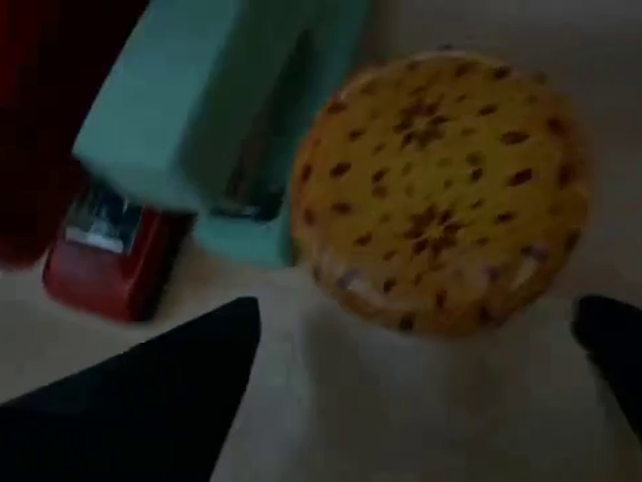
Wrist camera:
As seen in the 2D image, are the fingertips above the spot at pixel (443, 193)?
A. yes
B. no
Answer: B.
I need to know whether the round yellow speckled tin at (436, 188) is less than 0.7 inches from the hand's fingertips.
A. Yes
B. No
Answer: B.
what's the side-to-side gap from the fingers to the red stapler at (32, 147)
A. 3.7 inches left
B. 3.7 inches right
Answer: A.
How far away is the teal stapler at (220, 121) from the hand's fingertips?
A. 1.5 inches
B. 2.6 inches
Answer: B.
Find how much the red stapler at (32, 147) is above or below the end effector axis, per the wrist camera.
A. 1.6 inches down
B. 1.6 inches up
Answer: B.
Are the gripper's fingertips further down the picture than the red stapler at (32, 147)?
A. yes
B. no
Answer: A.
